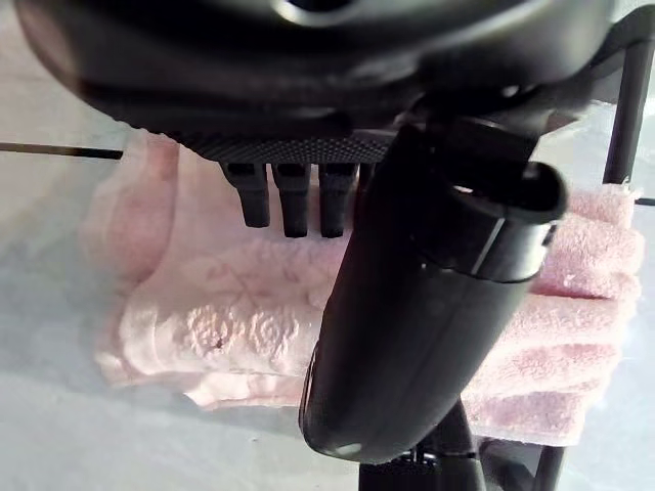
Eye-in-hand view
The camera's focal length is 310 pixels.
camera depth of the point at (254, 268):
7.9 in
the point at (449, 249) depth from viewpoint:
1.9 in
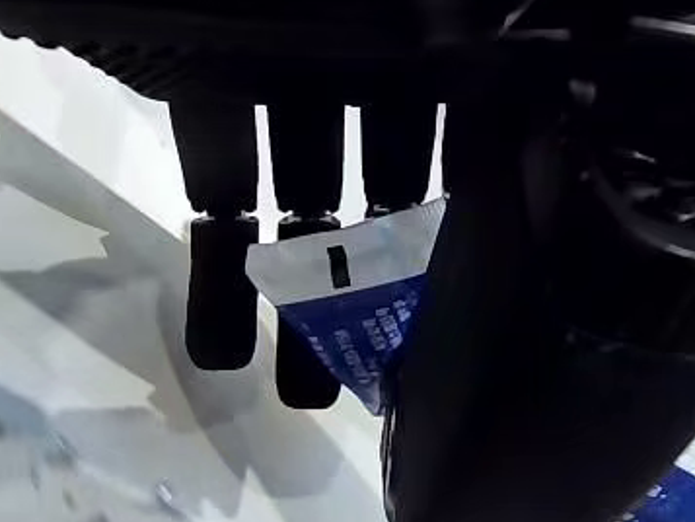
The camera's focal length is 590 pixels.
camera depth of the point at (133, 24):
2.3 in
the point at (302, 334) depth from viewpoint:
4.9 in
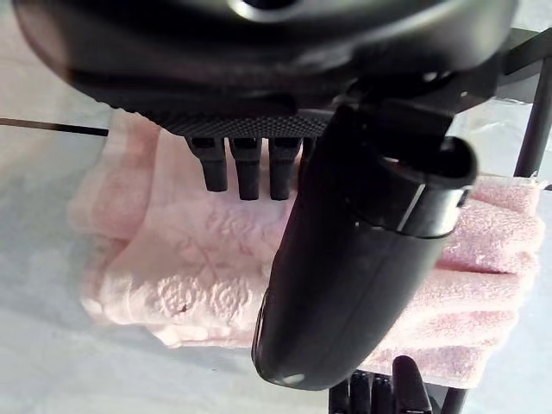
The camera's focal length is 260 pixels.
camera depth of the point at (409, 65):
1.8 in
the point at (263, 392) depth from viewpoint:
12.9 in
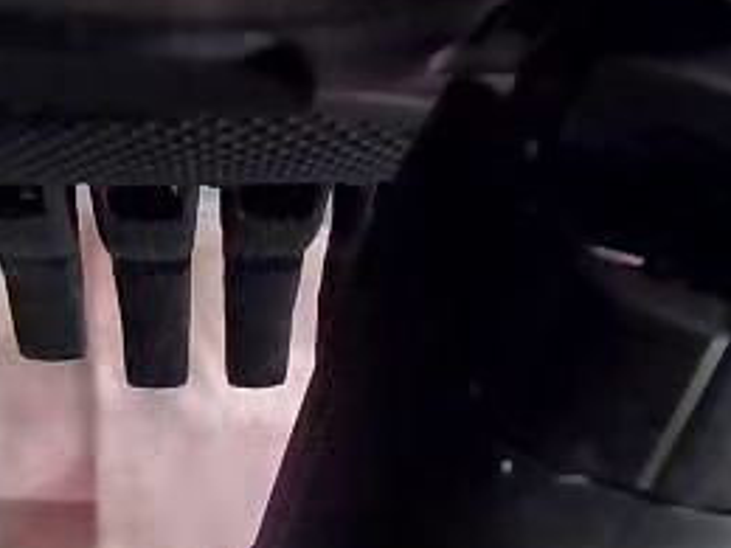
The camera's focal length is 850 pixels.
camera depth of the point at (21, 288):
6.0 in
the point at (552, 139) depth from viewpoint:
2.1 in
